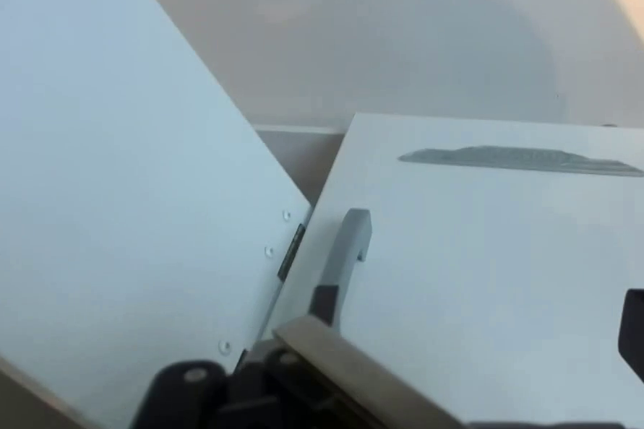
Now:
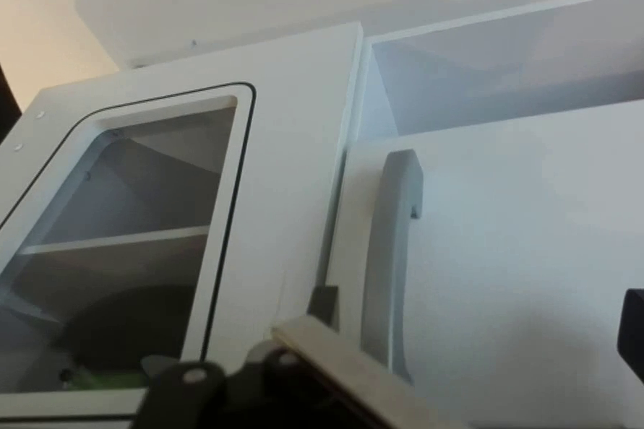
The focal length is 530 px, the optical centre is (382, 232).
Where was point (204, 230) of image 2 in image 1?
out of view
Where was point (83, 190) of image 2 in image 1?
out of view
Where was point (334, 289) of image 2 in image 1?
on the gripper
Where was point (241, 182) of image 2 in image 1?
out of view
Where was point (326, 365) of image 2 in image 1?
on the gripper
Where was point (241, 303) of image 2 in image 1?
out of view
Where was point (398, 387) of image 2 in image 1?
on the gripper
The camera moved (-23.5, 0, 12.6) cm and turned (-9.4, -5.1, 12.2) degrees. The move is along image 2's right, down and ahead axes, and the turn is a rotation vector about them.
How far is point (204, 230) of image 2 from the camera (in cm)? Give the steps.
Same point in image 1: out of view, so can't triangulate
Depth ≈ 27.7 cm
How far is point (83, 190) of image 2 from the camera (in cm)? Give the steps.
Same point in image 1: out of view, so can't triangulate
Depth ≈ 33.9 cm
